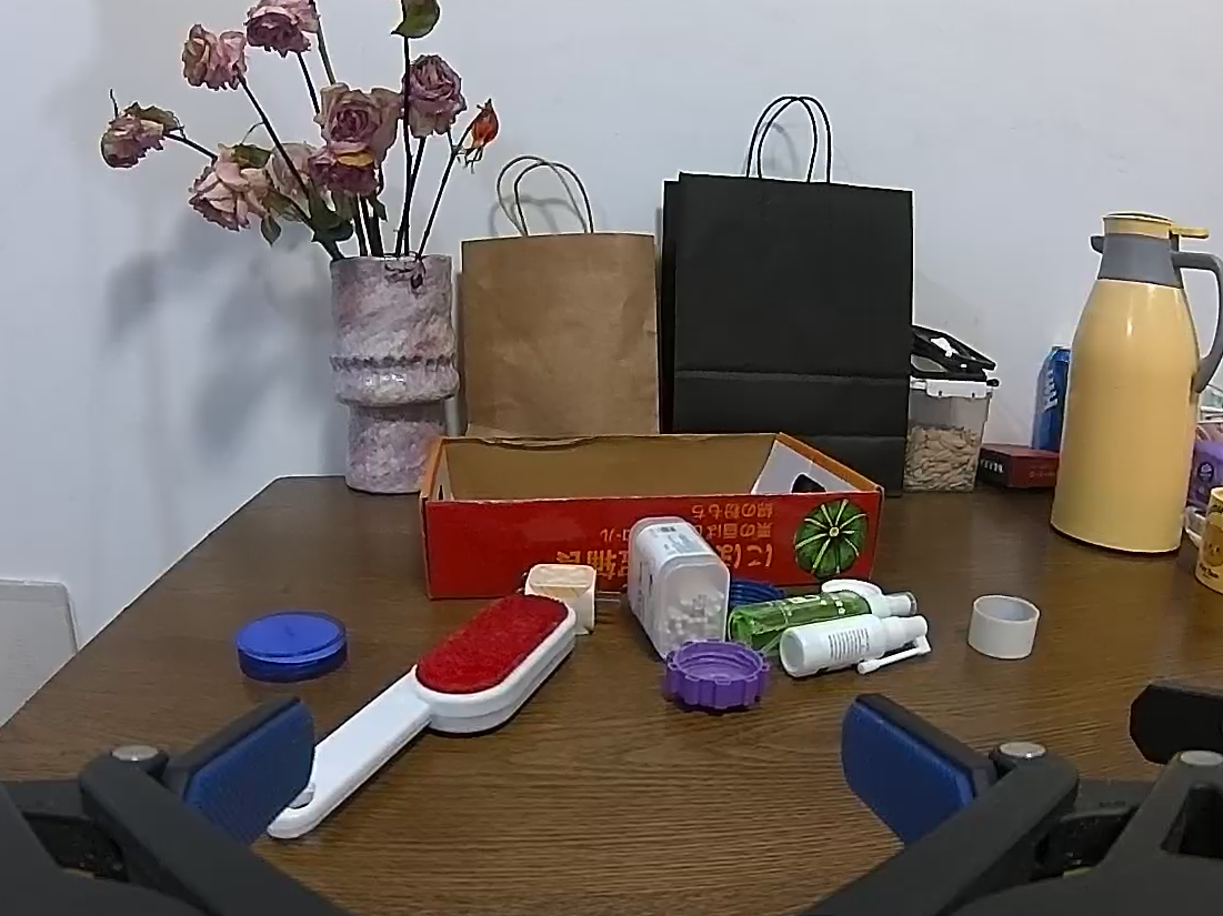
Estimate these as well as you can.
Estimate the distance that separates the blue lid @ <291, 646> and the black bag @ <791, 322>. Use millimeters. 581 millimeters
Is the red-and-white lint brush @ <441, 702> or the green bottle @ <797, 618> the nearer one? the red-and-white lint brush
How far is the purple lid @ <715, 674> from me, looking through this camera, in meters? 0.416 meters
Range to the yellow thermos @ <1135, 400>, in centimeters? 61.9 centimeters
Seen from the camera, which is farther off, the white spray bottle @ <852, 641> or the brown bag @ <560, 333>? the brown bag
